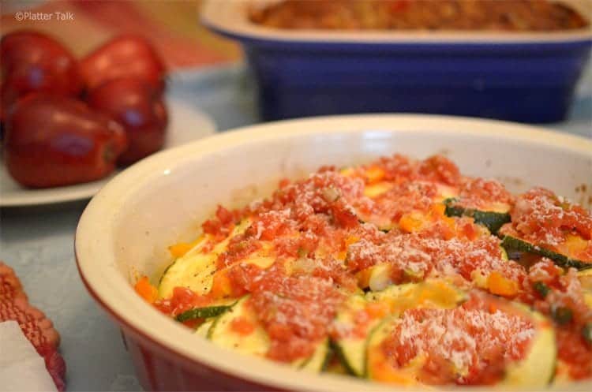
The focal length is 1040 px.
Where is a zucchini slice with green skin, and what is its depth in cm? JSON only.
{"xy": [513, 371], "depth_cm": 33.1}
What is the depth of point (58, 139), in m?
0.477
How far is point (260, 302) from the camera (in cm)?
35.0
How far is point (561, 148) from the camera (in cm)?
44.2
